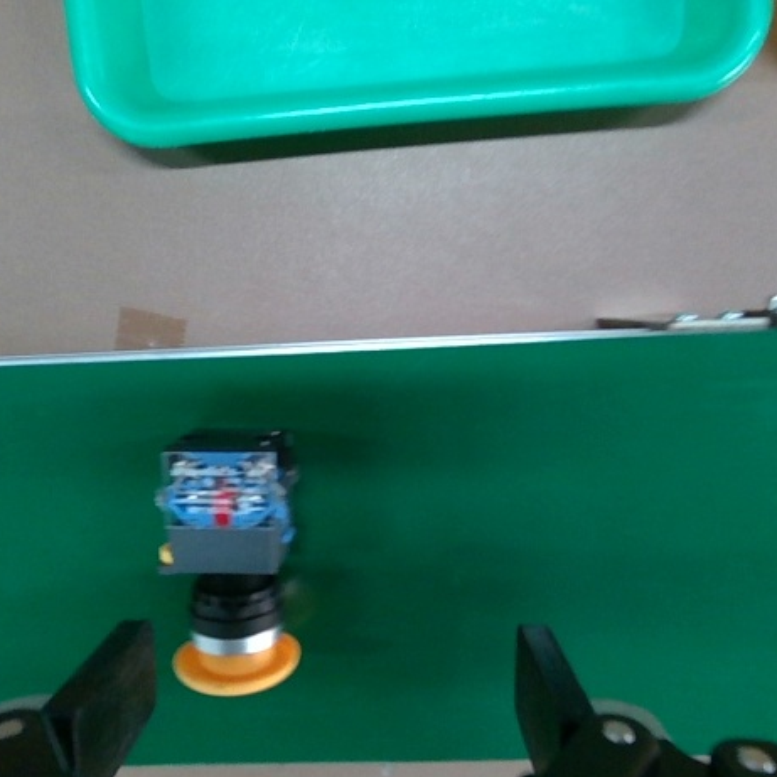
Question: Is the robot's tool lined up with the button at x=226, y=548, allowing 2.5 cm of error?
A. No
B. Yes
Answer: A. No

